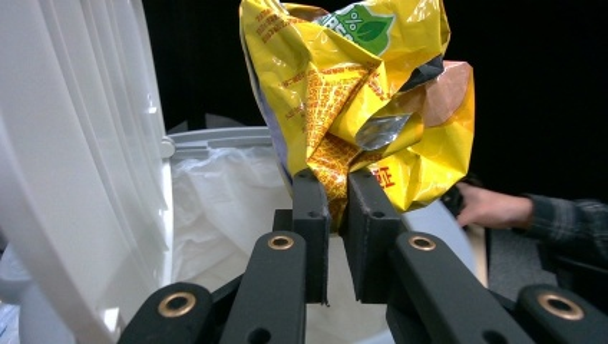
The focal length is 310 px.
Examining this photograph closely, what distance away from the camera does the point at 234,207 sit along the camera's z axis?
24.7 cm

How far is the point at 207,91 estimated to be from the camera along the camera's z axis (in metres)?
1.735

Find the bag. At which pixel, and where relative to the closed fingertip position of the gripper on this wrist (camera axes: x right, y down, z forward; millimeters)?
(359, 92), offset (7, -32, -19)

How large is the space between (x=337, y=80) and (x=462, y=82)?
0.171ft

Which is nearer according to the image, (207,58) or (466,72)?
(466,72)

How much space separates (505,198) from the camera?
467mm

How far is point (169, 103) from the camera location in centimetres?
163.8

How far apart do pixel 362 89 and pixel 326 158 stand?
0.024m

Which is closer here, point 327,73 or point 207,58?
point 327,73

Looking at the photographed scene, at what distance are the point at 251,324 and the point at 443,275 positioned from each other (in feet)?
0.123

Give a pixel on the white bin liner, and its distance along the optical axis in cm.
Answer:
(222, 208), 24.4 cm

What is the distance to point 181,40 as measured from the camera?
4.969ft

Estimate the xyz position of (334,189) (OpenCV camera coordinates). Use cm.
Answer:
(1.0, 0.5, 9.7)

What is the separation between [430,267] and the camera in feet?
0.207

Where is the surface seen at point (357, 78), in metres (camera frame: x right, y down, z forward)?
(0.016, -0.029, 0.094)

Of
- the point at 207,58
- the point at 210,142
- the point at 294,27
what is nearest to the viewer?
the point at 294,27

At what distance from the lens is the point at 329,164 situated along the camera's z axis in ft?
0.320

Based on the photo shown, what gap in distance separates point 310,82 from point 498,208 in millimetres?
475

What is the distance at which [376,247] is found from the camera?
0.258 feet
